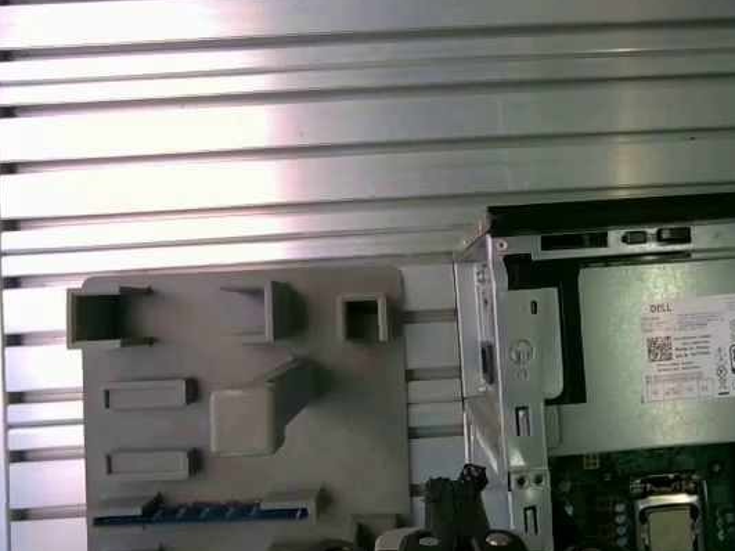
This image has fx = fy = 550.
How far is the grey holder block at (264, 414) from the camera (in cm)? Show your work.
Physical size ≈ 3.1 cm
Opposite edges: (250, 381), (278, 447)
Size in the image = sqrt((278 - 250)^2 + (447 - 381)^2) = 72 px
Depth = focal length * physical size / size in the image = 550 * 3.1 / 72 = 23.7 cm
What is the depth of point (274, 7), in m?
0.386
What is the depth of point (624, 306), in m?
0.224
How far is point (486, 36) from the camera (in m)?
0.389
